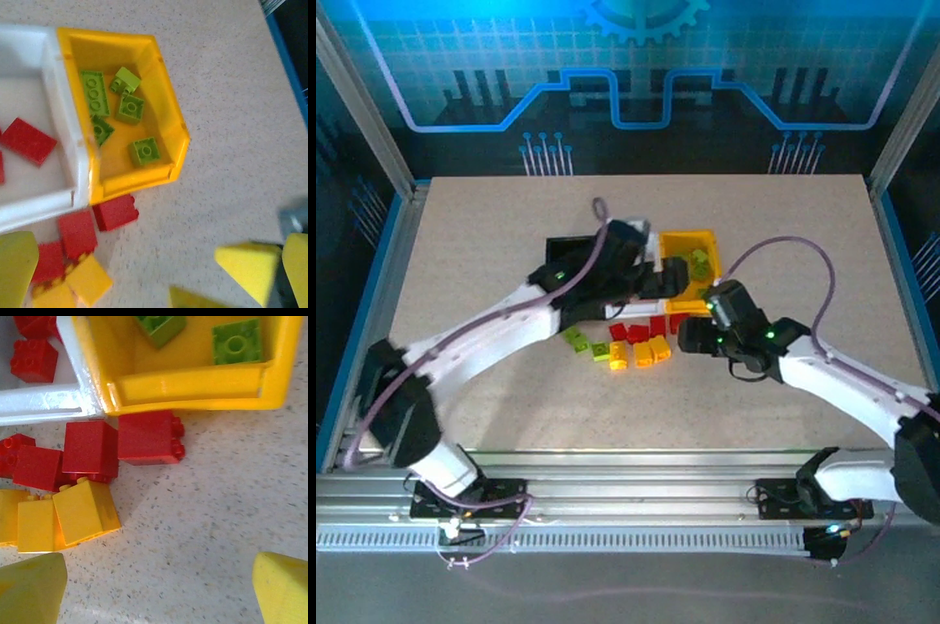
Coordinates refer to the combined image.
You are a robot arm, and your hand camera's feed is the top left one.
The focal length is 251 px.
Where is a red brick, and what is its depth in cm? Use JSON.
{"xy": [114, 211], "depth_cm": 27.4}
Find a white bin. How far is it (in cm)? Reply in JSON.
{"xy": [15, 214], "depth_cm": 22.3}
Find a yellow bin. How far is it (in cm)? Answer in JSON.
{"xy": [168, 129], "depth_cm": 30.7}
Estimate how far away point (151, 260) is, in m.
0.310
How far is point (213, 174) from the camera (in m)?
0.396
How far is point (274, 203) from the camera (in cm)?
44.3
